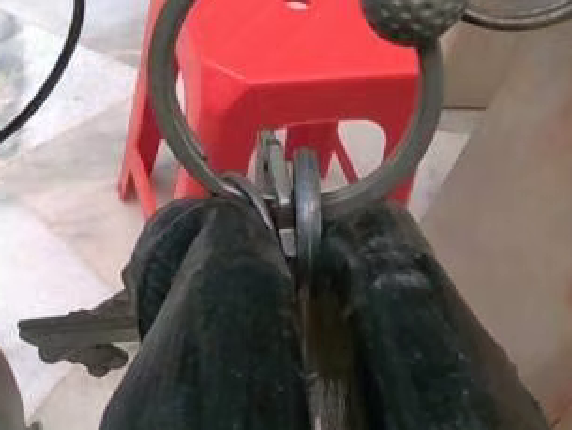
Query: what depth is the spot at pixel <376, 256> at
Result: About 7.6 cm
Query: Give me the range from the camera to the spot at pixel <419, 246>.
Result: About 8.0 cm
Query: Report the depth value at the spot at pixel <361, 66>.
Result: About 75.5 cm
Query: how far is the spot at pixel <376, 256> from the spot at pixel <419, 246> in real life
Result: About 0.6 cm
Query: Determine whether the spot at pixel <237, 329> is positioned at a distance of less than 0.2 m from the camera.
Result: Yes
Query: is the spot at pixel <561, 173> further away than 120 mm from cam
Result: Yes
